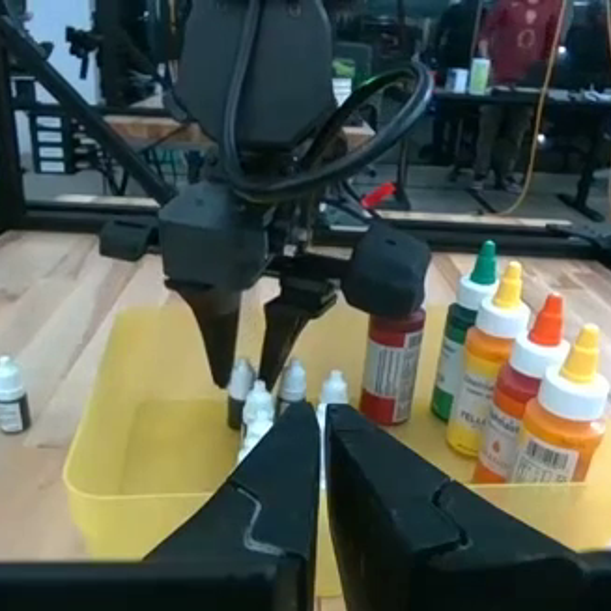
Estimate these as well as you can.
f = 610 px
Are my fingertips within 6.5 inches of the small white-capped bottle at x=12, y=412?
Nope
How far would the fingers have to move in a straight line to touch the yellow tray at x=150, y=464, in inches? Just the number.
10.5
